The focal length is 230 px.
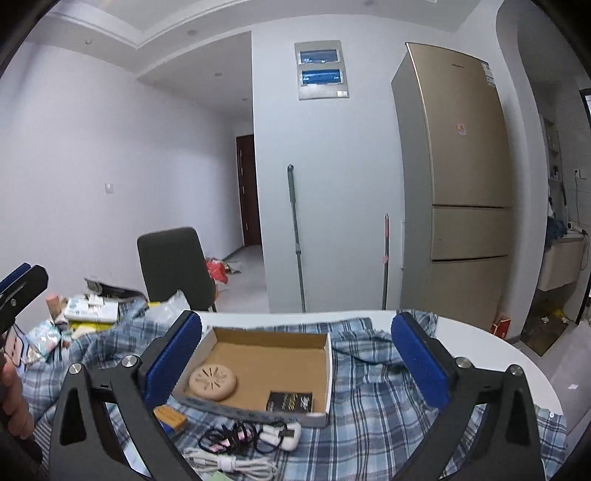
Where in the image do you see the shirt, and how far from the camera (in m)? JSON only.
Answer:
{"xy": [380, 392], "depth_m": 0.285}

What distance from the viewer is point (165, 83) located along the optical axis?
1.736m

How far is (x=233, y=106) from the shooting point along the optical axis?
3004mm

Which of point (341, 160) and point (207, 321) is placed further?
point (341, 160)

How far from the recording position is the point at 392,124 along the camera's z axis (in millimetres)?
1206

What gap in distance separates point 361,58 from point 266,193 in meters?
1.195

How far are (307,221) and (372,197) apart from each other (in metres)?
0.448

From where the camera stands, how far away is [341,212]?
140.8cm

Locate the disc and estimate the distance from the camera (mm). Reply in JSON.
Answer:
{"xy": [213, 382], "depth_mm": 307}

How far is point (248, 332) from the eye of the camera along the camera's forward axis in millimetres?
422

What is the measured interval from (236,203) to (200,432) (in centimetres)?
417.9

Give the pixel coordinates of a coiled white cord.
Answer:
[228,463]

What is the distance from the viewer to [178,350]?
79 mm

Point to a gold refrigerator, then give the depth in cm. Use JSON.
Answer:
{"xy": [461, 178], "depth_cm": 77.6}

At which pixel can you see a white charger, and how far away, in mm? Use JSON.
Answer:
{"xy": [282, 437], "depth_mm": 202}

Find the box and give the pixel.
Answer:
[327,370]

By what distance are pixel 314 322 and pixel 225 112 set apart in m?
3.878

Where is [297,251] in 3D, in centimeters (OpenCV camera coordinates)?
(2.1, 2.4, 148.1)

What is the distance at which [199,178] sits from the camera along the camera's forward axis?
114.08 inches

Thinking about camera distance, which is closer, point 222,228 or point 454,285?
point 454,285

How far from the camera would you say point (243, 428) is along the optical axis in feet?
0.713

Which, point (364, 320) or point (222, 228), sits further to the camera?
point (222, 228)

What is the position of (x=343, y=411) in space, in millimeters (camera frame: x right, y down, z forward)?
(71, 237, 260)
